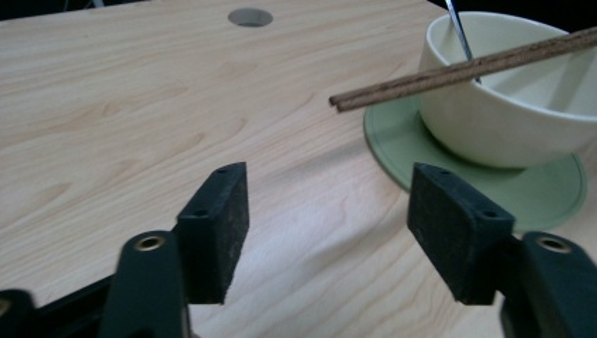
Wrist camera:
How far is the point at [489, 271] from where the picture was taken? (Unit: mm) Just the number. 70
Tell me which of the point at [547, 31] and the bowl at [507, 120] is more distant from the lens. point at [547, 31]
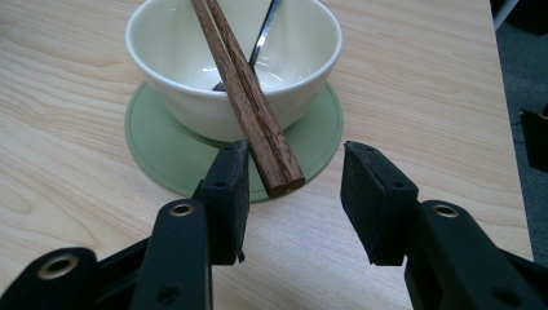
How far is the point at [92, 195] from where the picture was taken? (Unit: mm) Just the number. 168
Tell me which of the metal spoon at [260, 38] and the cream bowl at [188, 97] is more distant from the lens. metal spoon
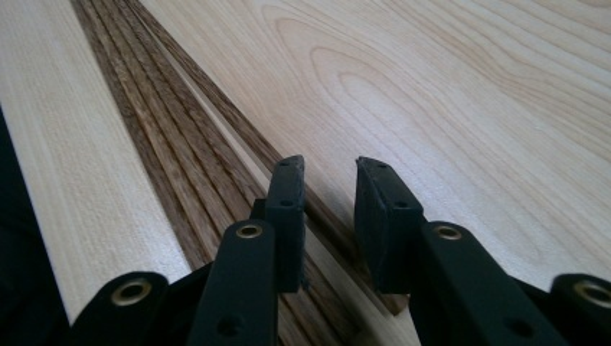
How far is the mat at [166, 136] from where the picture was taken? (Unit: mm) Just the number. 136
